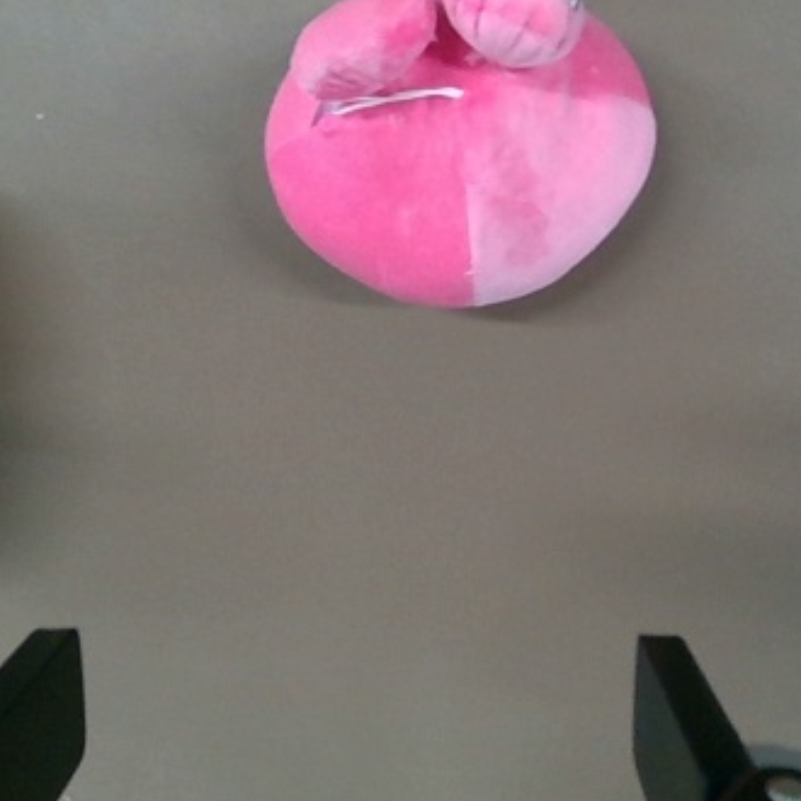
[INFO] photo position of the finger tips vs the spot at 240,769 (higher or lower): Higher
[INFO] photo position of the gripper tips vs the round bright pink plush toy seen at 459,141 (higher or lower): Lower
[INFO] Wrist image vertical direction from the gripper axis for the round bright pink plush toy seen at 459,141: Up
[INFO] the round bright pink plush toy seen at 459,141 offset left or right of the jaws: Right by 2.5 centimetres
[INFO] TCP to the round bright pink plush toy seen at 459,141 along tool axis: 23.3 centimetres
